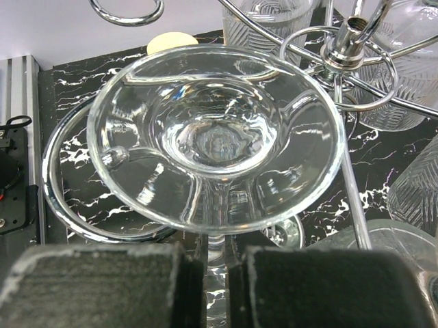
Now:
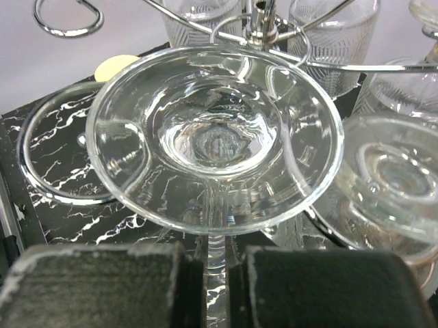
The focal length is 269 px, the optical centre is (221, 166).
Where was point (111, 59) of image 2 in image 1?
[167, 33]
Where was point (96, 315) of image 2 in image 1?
on the gripper
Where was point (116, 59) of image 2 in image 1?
[171, 35]
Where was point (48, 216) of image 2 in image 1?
[71, 175]
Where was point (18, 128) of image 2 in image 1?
[64, 82]
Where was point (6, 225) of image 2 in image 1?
[32, 173]
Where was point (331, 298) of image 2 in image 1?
on the gripper
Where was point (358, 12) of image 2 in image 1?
out of view
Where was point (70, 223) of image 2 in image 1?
[89, 187]
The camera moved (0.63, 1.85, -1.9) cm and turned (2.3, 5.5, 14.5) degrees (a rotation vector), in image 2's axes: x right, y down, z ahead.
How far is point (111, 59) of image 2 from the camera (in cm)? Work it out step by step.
Match in image 1: (167, 33)
Lens distortion: small
Corrected for the turn = (167, 33) rotated by (-2.3, -5.5, -14.5) degrees = (110, 63)
Disparity in y = 63 - 59 = 4 px, too small to triangulate
Estimated depth ≈ 58.5 cm
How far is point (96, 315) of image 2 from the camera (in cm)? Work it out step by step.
Match in image 1: it moves with the camera, so can't triangulate
Estimated depth ≈ 2.9 cm
